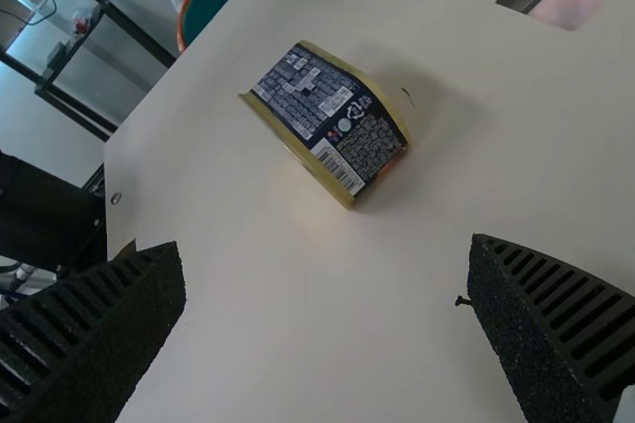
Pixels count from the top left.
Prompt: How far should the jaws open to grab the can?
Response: 5.0 cm.

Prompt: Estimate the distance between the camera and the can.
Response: 20.5 cm.

